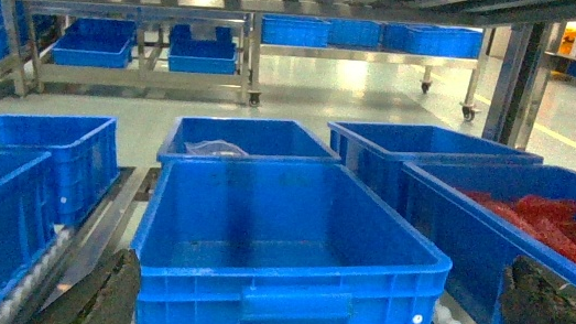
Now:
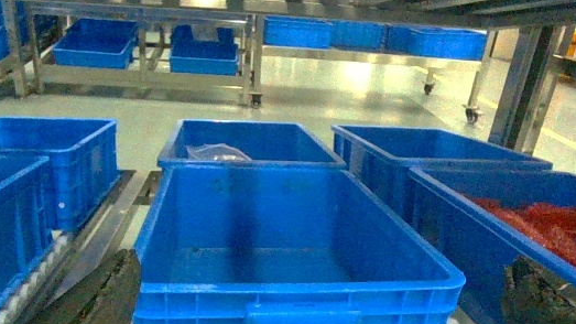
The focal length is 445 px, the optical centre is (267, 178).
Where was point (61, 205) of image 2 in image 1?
[62, 200]
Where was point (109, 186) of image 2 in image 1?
[109, 183]
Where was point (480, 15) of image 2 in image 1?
[474, 13]
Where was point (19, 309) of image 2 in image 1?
[23, 299]
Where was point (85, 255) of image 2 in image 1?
[86, 249]
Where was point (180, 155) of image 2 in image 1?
[179, 151]
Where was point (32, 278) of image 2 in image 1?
[35, 270]
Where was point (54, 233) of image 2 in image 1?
[56, 227]
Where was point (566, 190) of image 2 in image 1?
[556, 183]
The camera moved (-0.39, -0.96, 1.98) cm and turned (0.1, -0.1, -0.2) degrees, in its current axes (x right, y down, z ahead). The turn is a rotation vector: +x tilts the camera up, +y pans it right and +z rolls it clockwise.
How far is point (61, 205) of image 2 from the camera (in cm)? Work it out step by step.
Match in image 1: (62, 200)
Lens distortion: small
Without the rotation = (62, 200) rotated by (-0.1, 0.1, 0.2) degrees = (63, 200)
Disparity in y = 200 - 205 = -5 px, too small to triangulate
Depth ≈ 84.5 cm
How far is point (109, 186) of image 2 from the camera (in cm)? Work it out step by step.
Match in image 1: (109, 183)
Lens distortion: small
Without the rotation = (109, 183) rotated by (-0.1, 0.1, 0.2) degrees = (110, 183)
Disparity in y = 183 - 186 = -3 px, too small to triangulate
Depth ≈ 110.1 cm
